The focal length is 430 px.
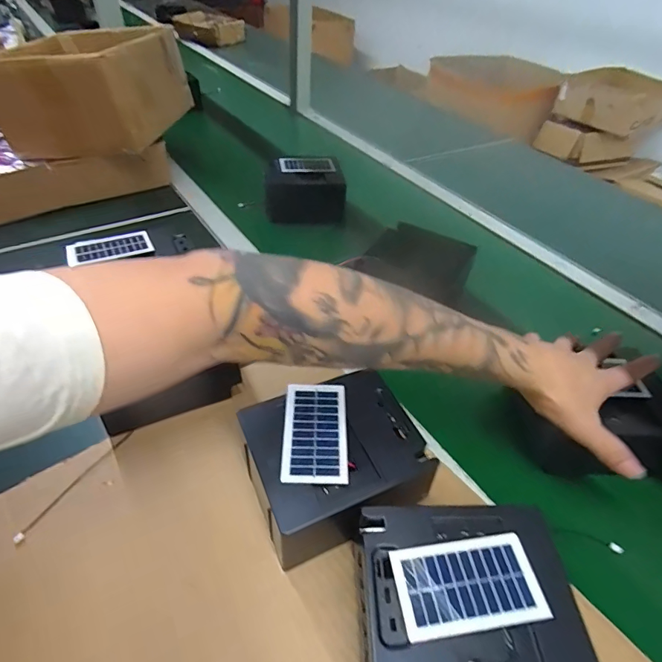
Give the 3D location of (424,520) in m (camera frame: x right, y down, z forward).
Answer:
(0.069, 0.139, 0.314)

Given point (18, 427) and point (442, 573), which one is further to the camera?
point (442, 573)

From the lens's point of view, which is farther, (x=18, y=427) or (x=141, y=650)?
(x=141, y=650)

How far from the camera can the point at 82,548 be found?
35.3 cm

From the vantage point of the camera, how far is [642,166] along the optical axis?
1.685 meters

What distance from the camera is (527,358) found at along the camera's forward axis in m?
0.330

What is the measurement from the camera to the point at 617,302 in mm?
655

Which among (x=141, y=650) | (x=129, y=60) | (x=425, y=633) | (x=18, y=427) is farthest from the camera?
(x=129, y=60)

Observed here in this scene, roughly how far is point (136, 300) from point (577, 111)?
1.873 m

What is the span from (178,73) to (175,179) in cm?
19.5

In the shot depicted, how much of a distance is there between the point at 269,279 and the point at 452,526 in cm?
22.1

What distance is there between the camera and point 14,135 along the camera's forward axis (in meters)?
0.771

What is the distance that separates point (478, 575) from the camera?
28.9cm

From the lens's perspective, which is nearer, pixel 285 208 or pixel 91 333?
pixel 91 333

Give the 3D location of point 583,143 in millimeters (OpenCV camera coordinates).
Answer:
(960, -711, 1621)

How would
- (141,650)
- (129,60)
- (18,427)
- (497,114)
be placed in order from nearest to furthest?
(18,427), (141,650), (129,60), (497,114)

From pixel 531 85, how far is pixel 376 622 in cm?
206.6

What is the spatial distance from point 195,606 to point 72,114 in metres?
0.776

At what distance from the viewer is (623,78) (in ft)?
4.922

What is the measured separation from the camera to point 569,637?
0.268 metres

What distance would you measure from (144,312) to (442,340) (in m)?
0.204

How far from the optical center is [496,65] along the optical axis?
184.0cm

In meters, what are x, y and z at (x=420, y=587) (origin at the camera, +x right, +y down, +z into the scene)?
(0.059, 0.169, 0.282)
